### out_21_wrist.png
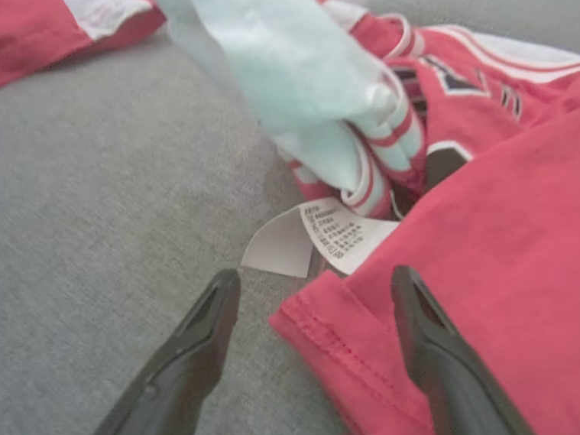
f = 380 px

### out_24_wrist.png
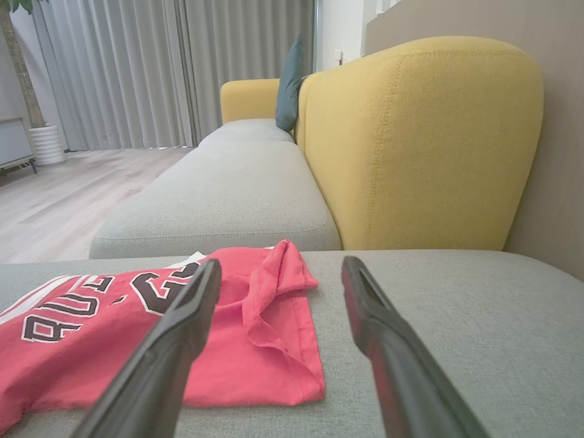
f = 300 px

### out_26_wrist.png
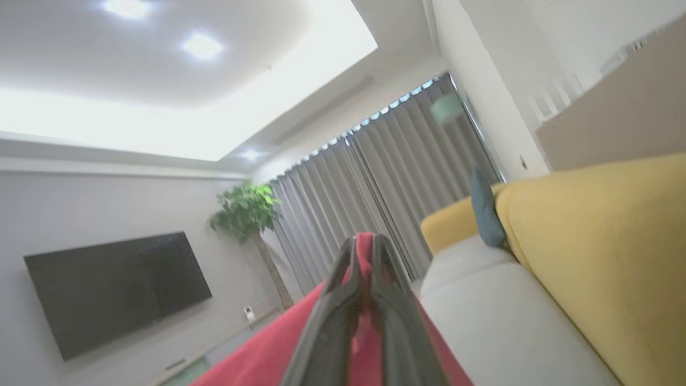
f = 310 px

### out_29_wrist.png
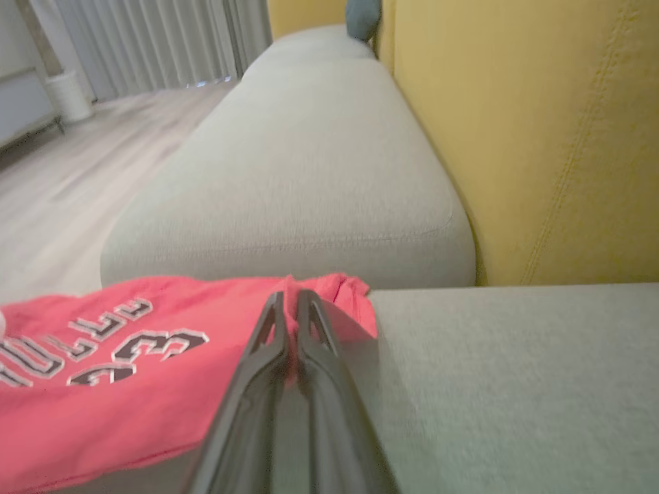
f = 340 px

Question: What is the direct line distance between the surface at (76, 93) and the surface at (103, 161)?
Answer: 144.5 cm

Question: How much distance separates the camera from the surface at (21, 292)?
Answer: 95.0 cm

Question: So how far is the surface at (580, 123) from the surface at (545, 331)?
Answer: 18.8 cm

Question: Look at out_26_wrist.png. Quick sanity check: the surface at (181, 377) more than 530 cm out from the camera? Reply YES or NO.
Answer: NO

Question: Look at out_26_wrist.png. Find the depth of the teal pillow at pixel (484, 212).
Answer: 174.8 cm

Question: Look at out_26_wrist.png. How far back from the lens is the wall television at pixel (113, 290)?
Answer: 232.1 cm

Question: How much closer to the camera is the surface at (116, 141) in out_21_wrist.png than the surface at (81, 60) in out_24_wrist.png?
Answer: 313.6 cm

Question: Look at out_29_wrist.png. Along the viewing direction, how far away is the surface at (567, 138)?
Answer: 33.4 cm

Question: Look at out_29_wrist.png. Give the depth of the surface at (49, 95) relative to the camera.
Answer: 239.6 cm

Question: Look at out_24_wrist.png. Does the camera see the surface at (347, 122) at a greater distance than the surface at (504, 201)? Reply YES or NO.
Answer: YES

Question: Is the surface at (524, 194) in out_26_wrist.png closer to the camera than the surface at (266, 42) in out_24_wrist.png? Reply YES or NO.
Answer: YES

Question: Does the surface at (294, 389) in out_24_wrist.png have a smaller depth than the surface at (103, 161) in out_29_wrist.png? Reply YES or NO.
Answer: YES

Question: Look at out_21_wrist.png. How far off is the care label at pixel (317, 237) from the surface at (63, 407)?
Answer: 9.4 cm

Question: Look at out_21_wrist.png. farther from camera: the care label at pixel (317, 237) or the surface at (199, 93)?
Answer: the surface at (199, 93)

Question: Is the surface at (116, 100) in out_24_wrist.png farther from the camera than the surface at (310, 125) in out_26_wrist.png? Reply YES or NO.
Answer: NO

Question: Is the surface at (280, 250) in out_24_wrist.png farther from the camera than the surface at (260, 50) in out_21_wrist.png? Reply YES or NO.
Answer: YES

